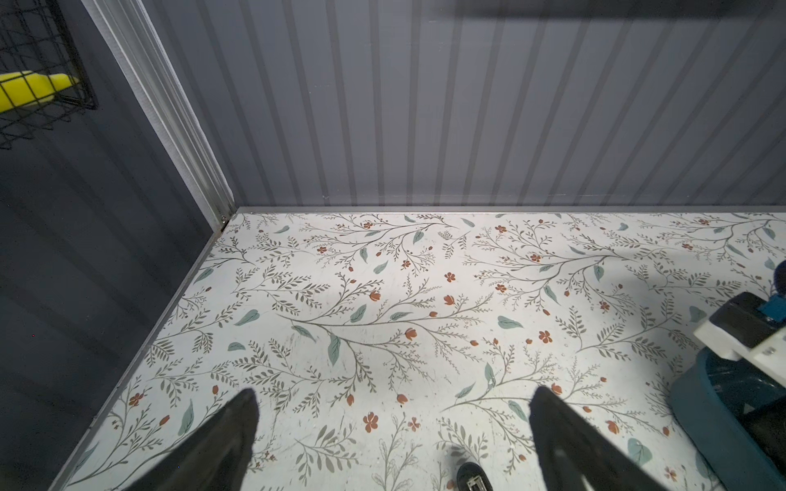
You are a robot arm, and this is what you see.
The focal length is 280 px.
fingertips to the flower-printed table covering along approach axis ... 21.8 cm
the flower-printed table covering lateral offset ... right by 0.5 cm
